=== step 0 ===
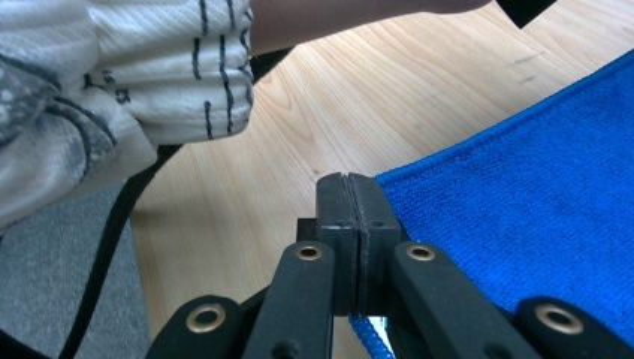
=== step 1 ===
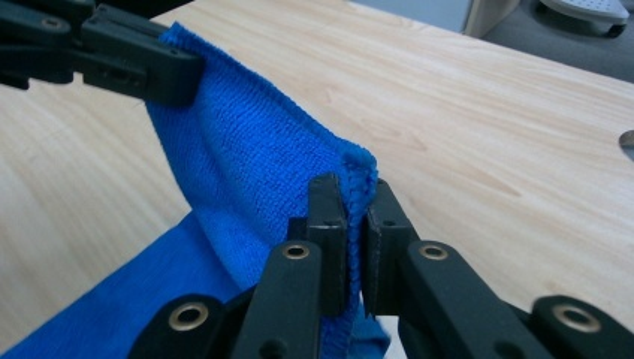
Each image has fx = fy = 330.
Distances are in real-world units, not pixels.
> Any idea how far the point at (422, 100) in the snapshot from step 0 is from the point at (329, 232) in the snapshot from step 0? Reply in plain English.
My estimate is 19.6 cm.
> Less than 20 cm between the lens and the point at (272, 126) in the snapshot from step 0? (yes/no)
no
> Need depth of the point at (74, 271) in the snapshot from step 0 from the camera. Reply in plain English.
The depth is 87.3 cm.
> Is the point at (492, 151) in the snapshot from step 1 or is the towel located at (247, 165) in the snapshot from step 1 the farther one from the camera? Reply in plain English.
It's the point at (492, 151) in the snapshot from step 1.
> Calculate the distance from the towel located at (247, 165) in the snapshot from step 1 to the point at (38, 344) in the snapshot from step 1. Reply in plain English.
Roughly 15.6 cm in a straight line.
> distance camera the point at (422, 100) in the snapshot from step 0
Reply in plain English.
24.5 cm from the camera.
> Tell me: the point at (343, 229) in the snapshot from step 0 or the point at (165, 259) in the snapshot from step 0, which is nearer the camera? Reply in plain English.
It looks like the point at (343, 229) in the snapshot from step 0 is nearer.
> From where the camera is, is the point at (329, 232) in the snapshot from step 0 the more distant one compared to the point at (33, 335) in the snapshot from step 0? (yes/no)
no
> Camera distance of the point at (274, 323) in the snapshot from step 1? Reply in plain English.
I'd estimate 5.1 cm.
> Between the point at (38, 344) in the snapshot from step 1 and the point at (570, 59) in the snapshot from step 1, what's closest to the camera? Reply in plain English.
The point at (38, 344) in the snapshot from step 1, by the look of it.
